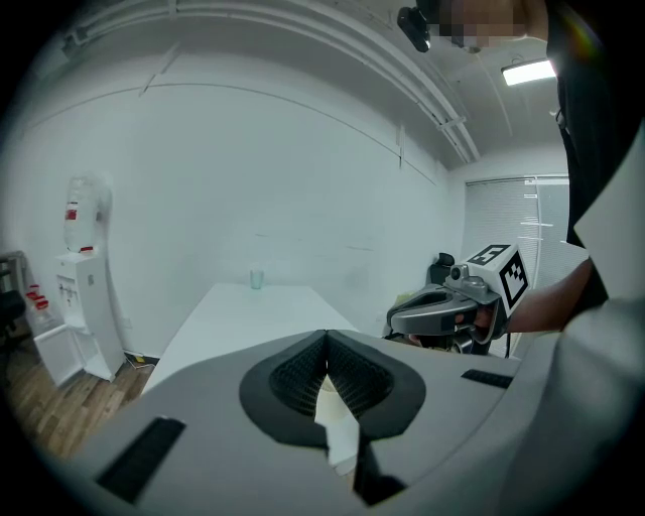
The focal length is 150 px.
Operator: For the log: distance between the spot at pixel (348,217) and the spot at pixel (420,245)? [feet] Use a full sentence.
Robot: From the spot at pixel (348,217) to the spot at pixel (420,245) it is 3.7 ft.
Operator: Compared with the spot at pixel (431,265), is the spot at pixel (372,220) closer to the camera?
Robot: Yes.
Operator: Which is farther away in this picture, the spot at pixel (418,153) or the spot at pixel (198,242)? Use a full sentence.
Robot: Of the pair the spot at pixel (418,153) and the spot at pixel (198,242), the one farther out is the spot at pixel (418,153).
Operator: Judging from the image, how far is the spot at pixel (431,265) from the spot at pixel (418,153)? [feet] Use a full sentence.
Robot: From the spot at pixel (431,265) to the spot at pixel (418,153) it is 5.0 ft.
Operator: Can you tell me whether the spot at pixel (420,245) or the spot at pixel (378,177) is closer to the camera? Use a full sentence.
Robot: Weighing the spot at pixel (420,245) against the spot at pixel (378,177) for camera distance, the nearer is the spot at pixel (378,177).
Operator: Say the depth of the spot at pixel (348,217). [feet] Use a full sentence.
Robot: The spot at pixel (348,217) lies at roughly 3.9 ft from the camera.
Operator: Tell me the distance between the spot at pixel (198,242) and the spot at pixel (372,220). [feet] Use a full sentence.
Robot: The Euclidean distance from the spot at pixel (198,242) to the spot at pixel (372,220) measures 4.4 ft.
